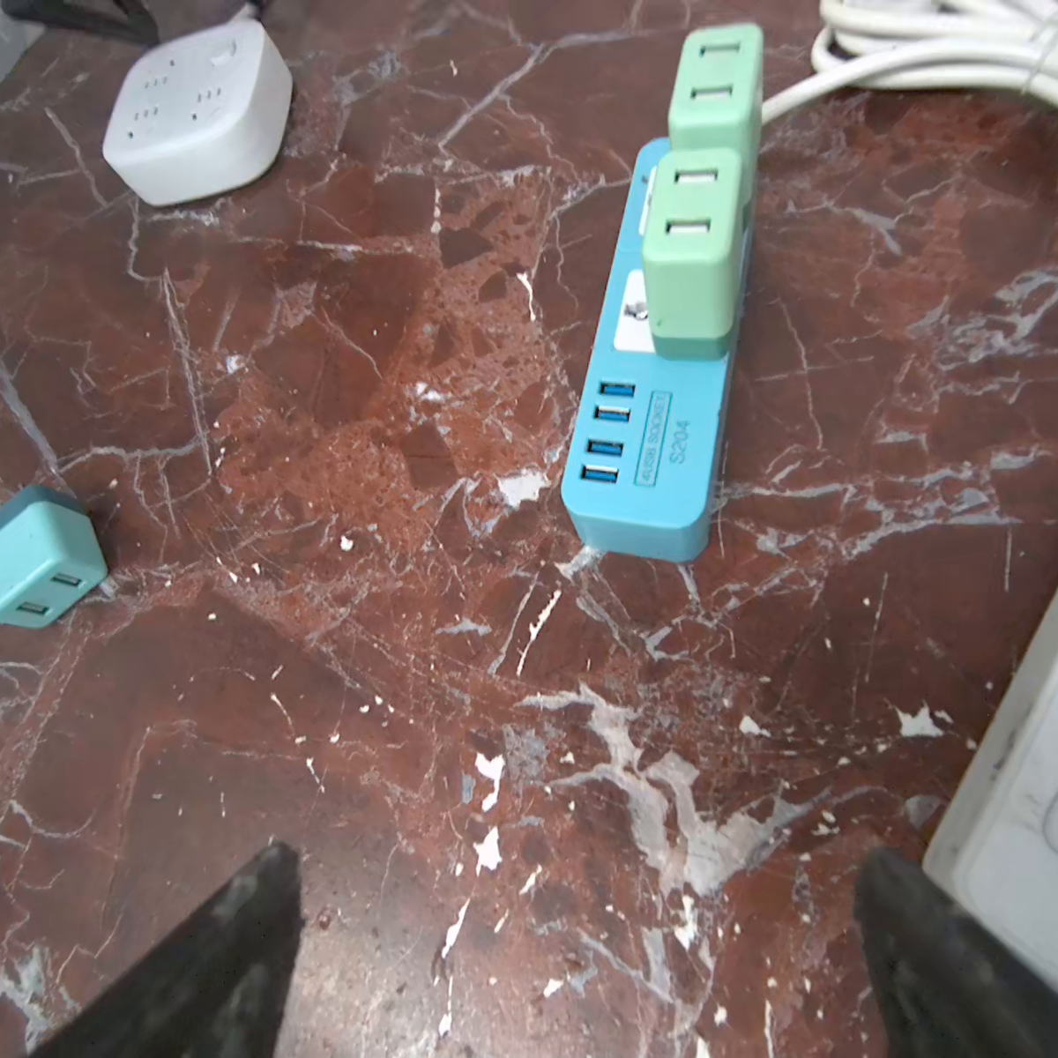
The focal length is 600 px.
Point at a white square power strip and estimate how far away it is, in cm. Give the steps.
Position in the image: (196, 130)
Endpoints: (102, 147), (291, 85)
Span in the image = √((291 - 102)² + (147 - 85)²) = 199 px
True span ≈ 11.0 cm
Distance from the camera = focal length · true span / span in the image = 600 · 11.0 / 199 = 33.2 cm
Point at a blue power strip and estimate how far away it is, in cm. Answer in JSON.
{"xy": [654, 402], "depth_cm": 20.7}
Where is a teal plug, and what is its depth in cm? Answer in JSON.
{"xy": [37, 560], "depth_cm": 25.2}
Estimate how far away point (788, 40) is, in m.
0.29
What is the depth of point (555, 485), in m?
0.24
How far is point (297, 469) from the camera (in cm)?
27.1
